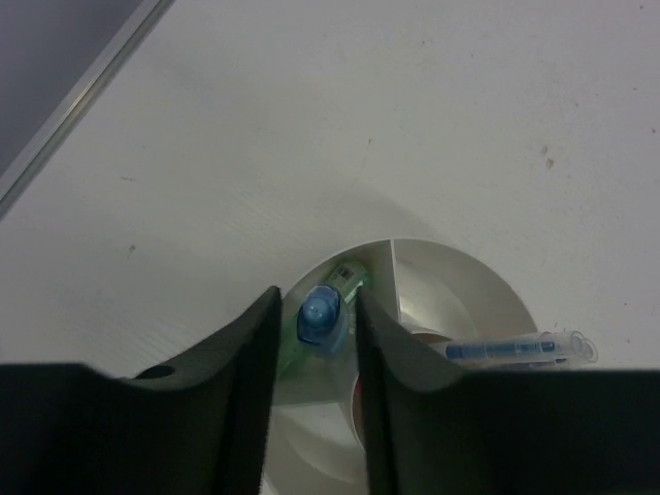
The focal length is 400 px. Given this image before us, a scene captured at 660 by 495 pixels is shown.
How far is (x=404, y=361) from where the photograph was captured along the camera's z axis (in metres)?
0.08

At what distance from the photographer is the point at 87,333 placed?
0.859 ft

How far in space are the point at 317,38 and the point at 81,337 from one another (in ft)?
0.89

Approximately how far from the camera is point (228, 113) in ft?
0.95

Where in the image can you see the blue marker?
(321, 318)

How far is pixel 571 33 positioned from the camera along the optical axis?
1.082ft

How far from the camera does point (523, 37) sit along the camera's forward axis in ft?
1.06

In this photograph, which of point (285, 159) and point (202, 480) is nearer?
point (202, 480)

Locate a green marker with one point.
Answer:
(347,274)

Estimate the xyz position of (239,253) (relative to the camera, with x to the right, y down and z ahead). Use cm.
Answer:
(-6.7, 0.2, 27.9)

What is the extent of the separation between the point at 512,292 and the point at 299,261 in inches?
5.56

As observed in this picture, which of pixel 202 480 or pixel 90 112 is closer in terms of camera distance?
pixel 202 480

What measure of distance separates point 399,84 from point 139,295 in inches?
9.57

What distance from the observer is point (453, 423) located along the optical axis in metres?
0.04

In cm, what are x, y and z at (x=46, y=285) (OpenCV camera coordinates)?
(-19.2, 2.3, 26.3)

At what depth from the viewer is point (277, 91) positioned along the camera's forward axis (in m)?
0.30

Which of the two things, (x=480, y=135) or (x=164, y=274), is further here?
(x=480, y=135)

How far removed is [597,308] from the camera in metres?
0.30

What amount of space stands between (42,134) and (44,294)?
116 mm
